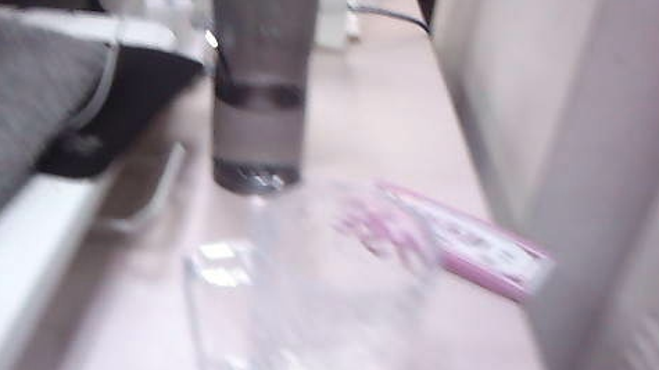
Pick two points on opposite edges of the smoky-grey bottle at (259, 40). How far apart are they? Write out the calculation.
True size ≈ 6.3 cm
Edge pixels: (216, 34), (310, 48)
Size in the image = sqrt((310 - 216)^2 + (48 - 34)^2) = 95 px
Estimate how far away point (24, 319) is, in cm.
27.6
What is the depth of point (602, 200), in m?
0.45
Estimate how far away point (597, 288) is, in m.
0.49
